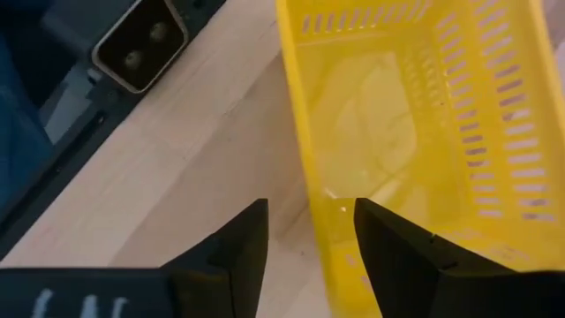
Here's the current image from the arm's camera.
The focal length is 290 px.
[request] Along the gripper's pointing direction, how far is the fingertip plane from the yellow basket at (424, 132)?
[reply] 6.8 cm
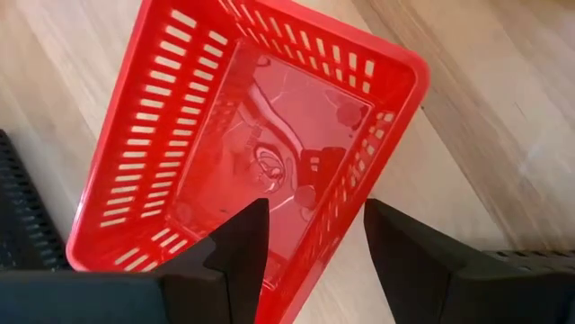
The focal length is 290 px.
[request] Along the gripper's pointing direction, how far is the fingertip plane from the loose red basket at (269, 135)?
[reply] 7.4 cm
